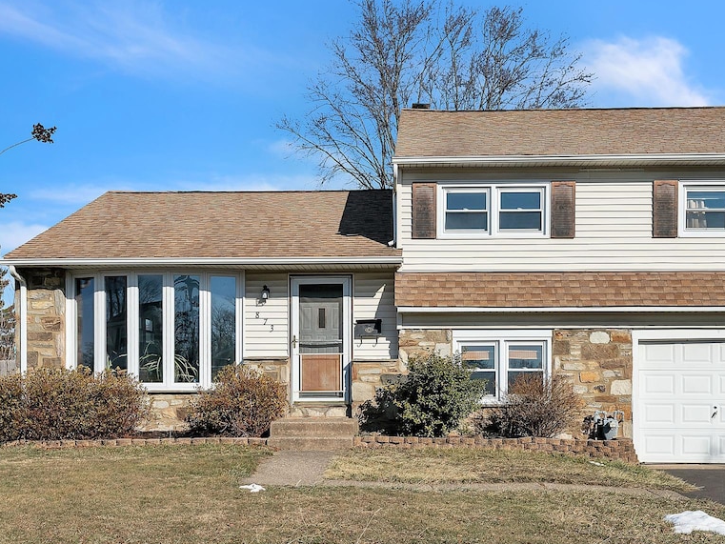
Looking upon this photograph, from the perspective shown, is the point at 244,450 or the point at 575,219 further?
the point at 575,219

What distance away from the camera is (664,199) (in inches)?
534

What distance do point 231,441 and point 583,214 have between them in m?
7.09

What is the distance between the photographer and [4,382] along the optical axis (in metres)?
12.6

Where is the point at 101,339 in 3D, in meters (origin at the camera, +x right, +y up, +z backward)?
(-4.52, -1.17, -13.81)

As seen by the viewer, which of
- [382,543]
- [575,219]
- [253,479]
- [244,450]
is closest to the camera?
[382,543]

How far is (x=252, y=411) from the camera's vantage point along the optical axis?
12.6 metres

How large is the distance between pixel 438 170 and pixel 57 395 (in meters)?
7.24

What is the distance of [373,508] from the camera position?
7909 mm

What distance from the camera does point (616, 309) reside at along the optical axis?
1287 centimetres

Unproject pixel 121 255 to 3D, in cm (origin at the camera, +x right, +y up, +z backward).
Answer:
(-410, 28, -1356)

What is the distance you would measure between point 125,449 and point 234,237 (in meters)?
4.43

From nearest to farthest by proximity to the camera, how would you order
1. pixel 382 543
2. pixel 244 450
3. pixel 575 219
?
pixel 382 543 < pixel 244 450 < pixel 575 219

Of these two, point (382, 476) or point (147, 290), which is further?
point (147, 290)

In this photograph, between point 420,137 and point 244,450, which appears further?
point 420,137

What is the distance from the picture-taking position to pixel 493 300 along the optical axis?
1308 cm

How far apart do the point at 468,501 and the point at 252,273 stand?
272 inches

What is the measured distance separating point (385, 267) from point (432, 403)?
9.06 ft

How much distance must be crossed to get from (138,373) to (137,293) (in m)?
1.38

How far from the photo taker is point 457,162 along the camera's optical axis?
13533mm

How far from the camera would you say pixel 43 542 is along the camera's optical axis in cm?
668

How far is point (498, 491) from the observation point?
9.04m

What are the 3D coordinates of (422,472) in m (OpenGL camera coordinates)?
(0.78, -2.58, -10.11)
